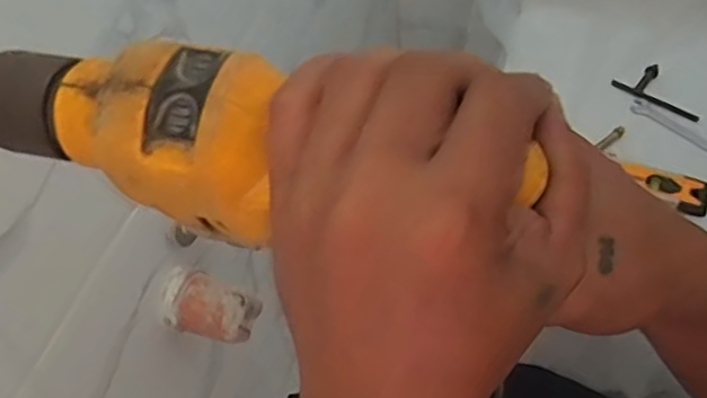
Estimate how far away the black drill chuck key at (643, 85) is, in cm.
80.6
